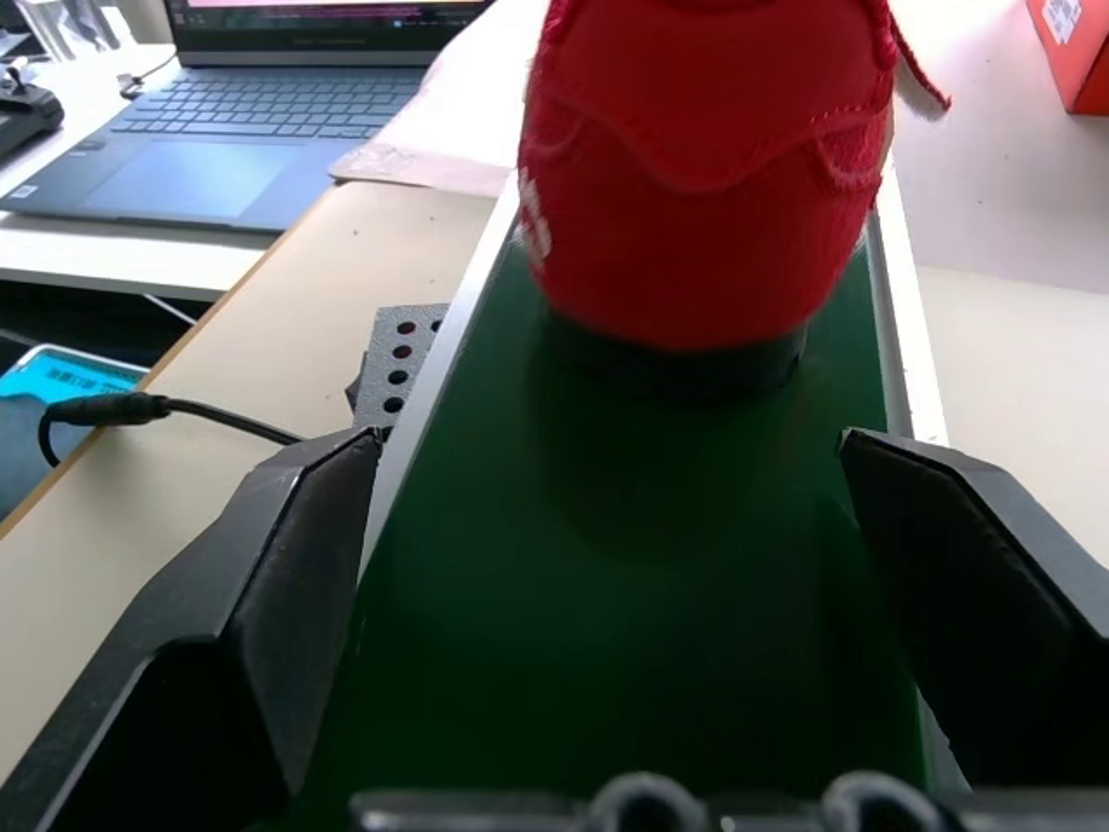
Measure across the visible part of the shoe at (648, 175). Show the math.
Actual span ≈ 5.8 cm
Edge pixels: (520, 175), (881, 175)
Span in pixels = 881 - 520 = 361 px
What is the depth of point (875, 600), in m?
0.097
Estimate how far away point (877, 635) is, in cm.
9.3
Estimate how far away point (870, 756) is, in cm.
8.3
